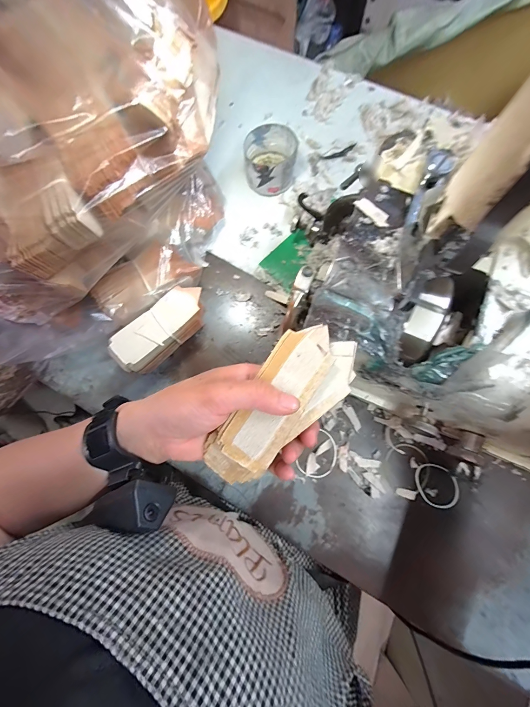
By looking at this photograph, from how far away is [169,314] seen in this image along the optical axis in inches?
13.15

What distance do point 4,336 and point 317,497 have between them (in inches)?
15.54

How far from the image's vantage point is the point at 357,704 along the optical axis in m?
0.28

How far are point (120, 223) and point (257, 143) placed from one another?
0.802ft

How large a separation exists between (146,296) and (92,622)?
27.8 centimetres

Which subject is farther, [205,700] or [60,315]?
[60,315]

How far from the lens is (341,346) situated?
9.00 inches

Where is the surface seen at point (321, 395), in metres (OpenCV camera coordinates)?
(0.041, 0.030, 0.221)

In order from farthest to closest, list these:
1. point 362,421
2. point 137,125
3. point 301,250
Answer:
point 301,250 → point 362,421 → point 137,125

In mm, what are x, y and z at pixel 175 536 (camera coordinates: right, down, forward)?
(-66, 134, 224)

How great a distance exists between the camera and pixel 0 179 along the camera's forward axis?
0.25 meters

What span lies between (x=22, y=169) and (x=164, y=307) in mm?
159

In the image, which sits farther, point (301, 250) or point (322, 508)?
point (301, 250)

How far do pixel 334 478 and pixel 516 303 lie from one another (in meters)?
0.25

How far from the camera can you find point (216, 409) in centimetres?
19.9

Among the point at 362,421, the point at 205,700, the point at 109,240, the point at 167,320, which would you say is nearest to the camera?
the point at 205,700

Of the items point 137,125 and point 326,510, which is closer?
point 137,125

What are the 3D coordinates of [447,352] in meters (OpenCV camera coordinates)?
(0.150, -0.001, 0.252)

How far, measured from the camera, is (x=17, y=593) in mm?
163

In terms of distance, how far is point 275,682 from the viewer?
16.9 centimetres

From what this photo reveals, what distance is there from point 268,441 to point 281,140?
0.40 m

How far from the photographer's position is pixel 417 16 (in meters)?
0.66

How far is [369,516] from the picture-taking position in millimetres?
347
